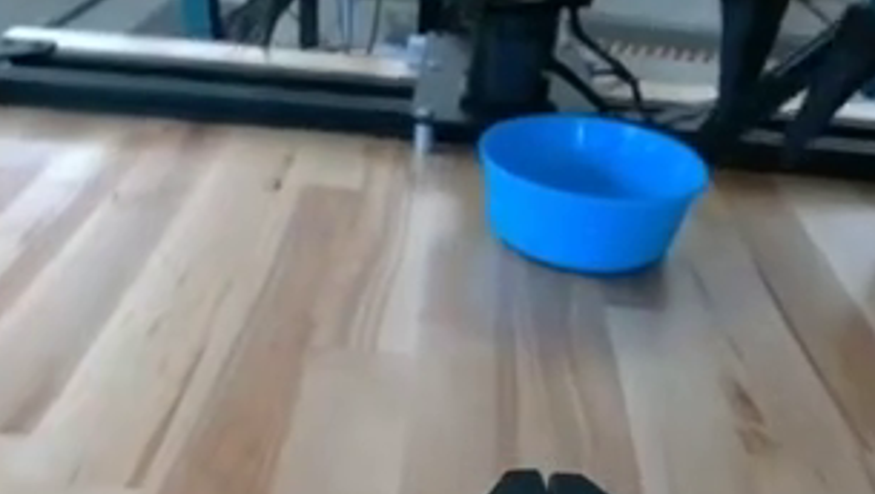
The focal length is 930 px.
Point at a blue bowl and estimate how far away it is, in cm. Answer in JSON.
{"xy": [566, 156], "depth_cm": 54.9}
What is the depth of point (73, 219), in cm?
49.2
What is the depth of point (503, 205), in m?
0.489
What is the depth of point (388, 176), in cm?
57.7
